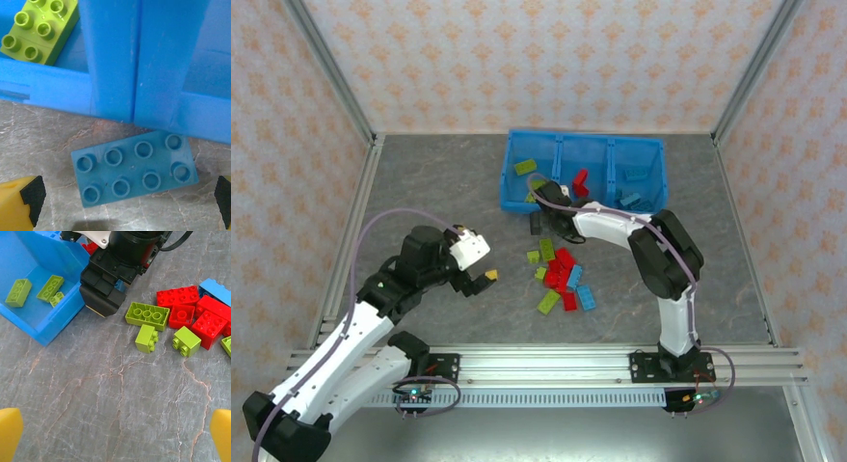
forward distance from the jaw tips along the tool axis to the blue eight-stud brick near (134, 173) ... 0.7 cm.
